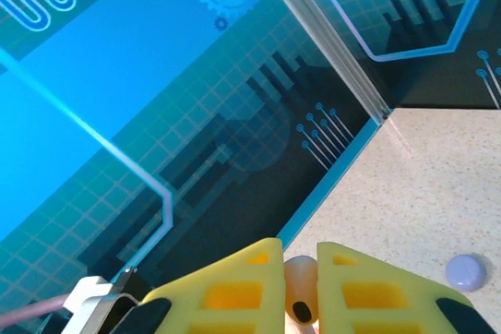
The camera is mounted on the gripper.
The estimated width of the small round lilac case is 5cm.
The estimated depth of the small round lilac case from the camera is 47cm.
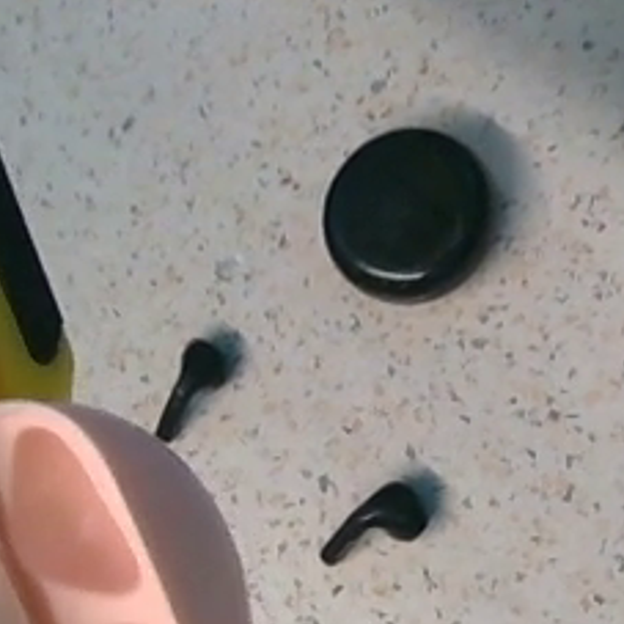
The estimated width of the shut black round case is 5cm.
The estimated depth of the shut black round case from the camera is 29cm.
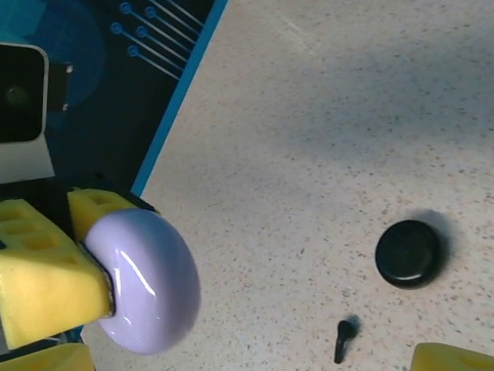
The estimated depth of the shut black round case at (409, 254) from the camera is 27cm.
